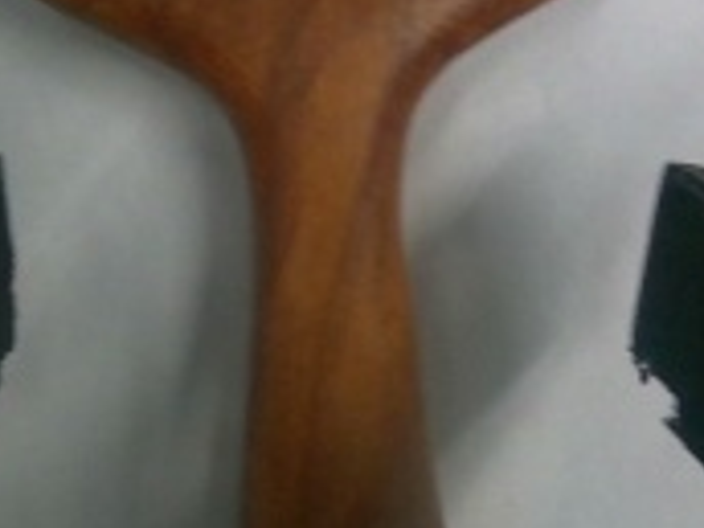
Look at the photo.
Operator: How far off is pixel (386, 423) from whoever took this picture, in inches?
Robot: About 3.6 in
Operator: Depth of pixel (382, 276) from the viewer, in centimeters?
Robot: About 9.2 cm
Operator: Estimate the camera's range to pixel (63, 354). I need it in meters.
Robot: About 0.116 m
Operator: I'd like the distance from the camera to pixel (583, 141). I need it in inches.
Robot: About 4.8 in
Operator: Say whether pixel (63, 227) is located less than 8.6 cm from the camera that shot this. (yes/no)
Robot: No
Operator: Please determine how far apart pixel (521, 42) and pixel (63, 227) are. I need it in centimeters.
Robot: About 6.5 cm
